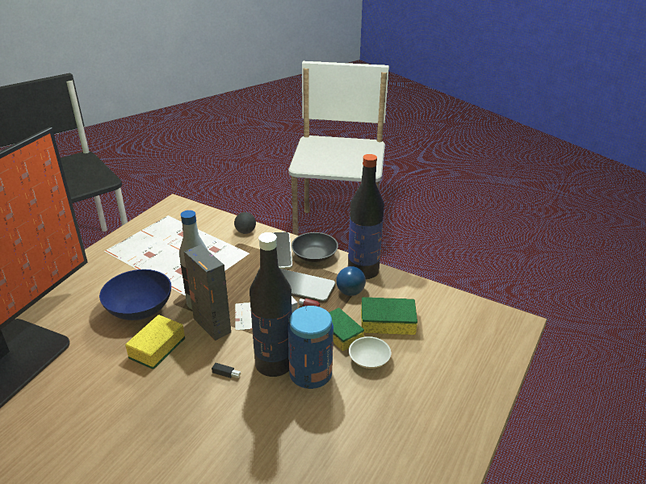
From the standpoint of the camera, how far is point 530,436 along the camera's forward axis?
7.053 ft

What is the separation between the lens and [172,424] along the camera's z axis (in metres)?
1.070

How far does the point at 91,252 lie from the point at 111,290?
8.66 inches

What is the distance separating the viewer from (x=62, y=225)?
1.238 m

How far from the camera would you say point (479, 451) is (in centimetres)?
103.0

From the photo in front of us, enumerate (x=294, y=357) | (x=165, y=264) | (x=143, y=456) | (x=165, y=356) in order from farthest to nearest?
(x=165, y=264)
(x=165, y=356)
(x=294, y=357)
(x=143, y=456)

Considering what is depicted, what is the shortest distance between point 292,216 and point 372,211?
1.668 m

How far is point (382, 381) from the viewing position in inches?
45.57

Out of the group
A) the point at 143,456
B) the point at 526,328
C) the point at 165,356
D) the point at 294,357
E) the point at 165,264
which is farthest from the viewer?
the point at 165,264

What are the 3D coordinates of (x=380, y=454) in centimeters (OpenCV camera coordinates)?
(9.8, 36.2, 102.3)

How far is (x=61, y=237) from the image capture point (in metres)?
1.244

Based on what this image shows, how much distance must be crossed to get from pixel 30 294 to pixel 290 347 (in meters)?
0.541

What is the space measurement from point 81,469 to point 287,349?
15.77 inches

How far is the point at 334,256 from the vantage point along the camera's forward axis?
1496 millimetres

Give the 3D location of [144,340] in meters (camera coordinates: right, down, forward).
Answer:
(-0.353, 0.194, 1.189)

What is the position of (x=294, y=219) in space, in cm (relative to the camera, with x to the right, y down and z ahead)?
(-14.1, -11.3, 296.3)

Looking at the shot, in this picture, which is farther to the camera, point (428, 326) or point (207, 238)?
point (207, 238)

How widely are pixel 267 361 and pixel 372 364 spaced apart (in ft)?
0.686

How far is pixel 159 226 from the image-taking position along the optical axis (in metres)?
1.600

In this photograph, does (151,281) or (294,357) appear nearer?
(294,357)

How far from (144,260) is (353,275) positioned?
52.6 cm

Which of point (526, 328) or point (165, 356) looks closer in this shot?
point (165, 356)

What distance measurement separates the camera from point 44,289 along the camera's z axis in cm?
123.3
